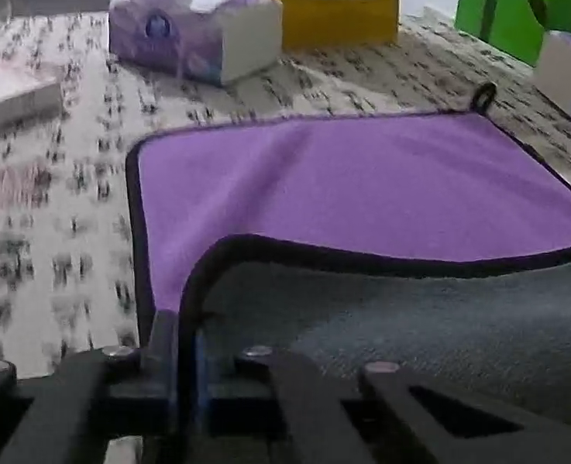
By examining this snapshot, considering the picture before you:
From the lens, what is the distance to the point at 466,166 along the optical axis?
1.231 feet

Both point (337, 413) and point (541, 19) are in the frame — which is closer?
point (337, 413)

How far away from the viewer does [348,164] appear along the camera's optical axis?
0.363 metres

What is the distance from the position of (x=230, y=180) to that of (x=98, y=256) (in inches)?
3.58

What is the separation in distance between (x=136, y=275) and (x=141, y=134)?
0.520 feet

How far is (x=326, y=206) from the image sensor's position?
31.8 centimetres

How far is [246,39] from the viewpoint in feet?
1.553

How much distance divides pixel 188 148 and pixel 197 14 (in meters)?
0.148

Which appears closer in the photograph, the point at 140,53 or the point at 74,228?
the point at 74,228

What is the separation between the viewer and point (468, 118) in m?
0.447

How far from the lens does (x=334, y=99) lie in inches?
18.44

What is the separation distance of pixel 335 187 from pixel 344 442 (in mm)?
268

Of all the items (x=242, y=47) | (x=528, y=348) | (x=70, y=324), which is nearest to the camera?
(x=528, y=348)

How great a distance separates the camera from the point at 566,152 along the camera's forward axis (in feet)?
1.393

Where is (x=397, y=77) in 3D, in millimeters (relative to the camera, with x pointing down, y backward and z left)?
(-143, -532, -109)

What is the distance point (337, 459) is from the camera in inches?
2.74

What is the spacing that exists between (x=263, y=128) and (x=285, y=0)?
215 mm

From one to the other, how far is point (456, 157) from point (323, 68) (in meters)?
0.200

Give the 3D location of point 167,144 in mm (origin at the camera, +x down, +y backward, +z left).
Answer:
(-56, -362, 75)

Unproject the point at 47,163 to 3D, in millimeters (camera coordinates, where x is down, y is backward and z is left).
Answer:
(-42, -341, 149)

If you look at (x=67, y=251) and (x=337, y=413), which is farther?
(x=67, y=251)

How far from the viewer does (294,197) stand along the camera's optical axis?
0.322 meters

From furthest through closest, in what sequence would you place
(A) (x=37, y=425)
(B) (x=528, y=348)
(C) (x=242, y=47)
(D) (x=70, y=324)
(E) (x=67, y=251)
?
(C) (x=242, y=47) → (E) (x=67, y=251) → (D) (x=70, y=324) → (B) (x=528, y=348) → (A) (x=37, y=425)
